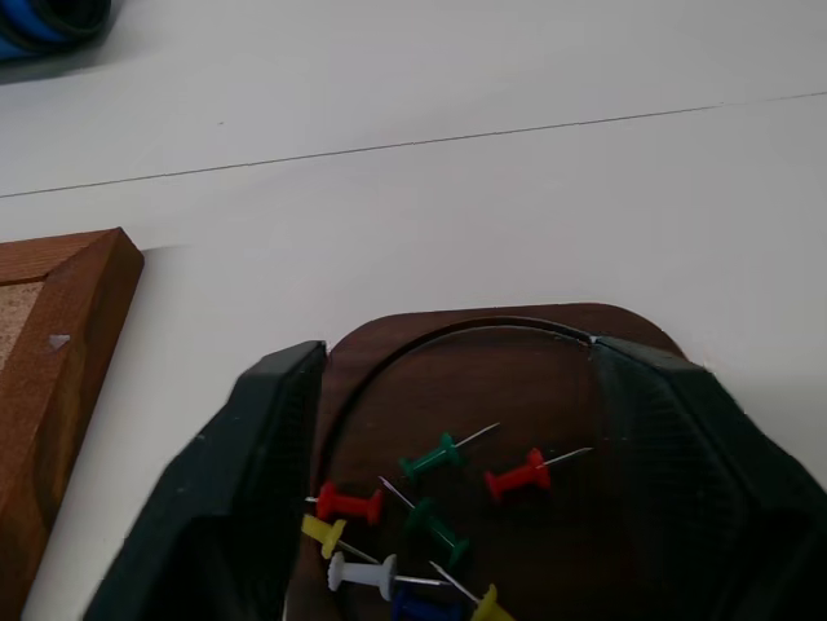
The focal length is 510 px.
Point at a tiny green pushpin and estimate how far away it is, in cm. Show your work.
Position in the image: (420, 518)
Endpoints: (384, 478), (458, 559)
Size in the image = √((458 − 384)² + (559 − 478)²) = 110 px
Actual size ≈ 2.7 cm
Depth = focal length × actual size / size in the image = 510 × 2.7 / 110 = 12.5 cm
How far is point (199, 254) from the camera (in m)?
0.189
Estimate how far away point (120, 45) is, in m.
0.306
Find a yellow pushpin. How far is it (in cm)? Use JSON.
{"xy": [317, 529], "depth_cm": 12.7}
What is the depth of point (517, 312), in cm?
15.4
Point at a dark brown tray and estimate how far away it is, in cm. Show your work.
Position in the image: (469, 375)
Endpoints: (481, 593), (504, 308)
Size in the image = √((504 − 481)² + (593 − 308)²) = 286 px
Actual size ≈ 7.7 cm
Depth = focal length × actual size / size in the image = 510 × 7.7 / 286 = 13.7 cm
